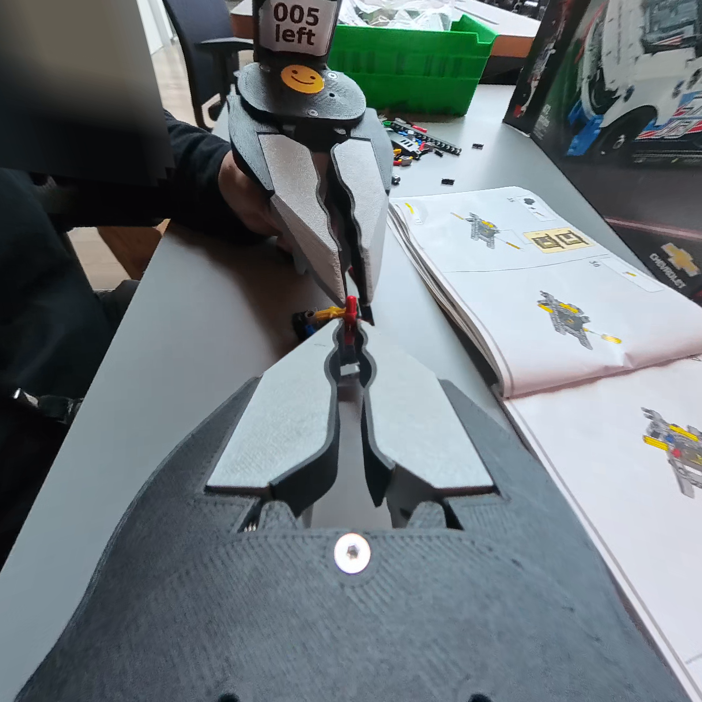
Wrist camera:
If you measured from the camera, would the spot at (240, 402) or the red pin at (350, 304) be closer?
spot at (240, 402)
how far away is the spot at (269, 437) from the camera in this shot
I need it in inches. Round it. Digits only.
3
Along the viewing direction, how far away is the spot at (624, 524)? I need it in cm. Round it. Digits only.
15
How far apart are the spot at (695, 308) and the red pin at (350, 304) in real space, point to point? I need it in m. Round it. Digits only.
0.29
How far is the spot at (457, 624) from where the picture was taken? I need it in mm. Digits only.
42
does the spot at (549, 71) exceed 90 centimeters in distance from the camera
no
